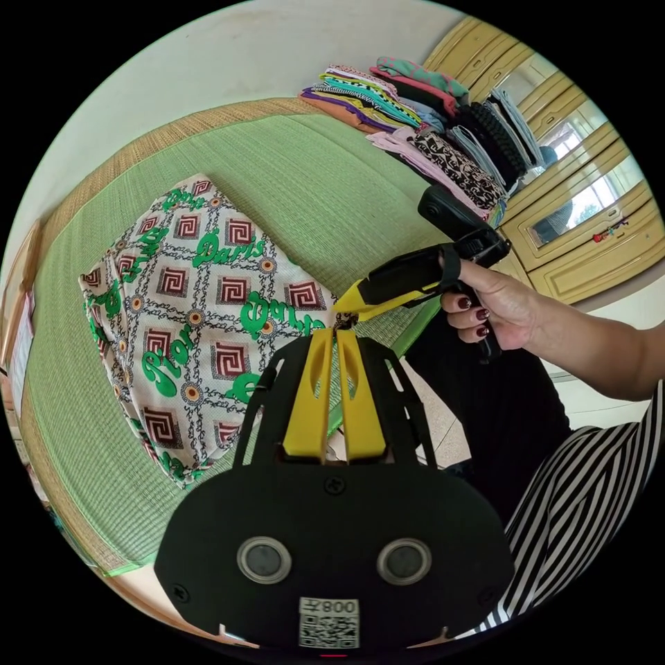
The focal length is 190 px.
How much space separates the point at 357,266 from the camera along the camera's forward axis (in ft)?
0.95

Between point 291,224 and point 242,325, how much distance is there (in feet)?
0.60

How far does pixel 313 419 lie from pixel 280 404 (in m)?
0.01

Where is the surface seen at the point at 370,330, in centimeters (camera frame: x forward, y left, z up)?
(27.0, -4.9, 1.2)

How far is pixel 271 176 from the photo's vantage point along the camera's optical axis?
0.973 ft

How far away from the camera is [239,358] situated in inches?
8.27

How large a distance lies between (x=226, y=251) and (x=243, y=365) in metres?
0.16

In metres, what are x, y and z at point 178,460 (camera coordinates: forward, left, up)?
(0.151, 0.178, -0.138)

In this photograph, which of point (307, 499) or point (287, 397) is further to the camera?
point (287, 397)

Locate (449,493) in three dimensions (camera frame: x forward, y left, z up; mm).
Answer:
(42, -34, -46)

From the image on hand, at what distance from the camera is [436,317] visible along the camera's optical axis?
0.32 metres

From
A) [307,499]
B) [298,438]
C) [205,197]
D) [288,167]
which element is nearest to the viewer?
[307,499]

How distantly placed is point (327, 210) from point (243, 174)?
19.7 cm

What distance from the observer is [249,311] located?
0.23 metres

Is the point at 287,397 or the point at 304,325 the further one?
the point at 304,325

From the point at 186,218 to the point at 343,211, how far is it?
0.28m

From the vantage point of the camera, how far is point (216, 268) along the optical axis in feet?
0.74

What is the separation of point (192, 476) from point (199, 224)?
1.137 ft

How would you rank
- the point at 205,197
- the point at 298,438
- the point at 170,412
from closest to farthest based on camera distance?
the point at 298,438 → the point at 170,412 → the point at 205,197

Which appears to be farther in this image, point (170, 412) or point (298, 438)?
point (170, 412)

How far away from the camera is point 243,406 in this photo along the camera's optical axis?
0.654 feet

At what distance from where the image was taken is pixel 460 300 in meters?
0.17

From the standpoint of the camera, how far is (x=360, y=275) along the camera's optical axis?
0.29 metres
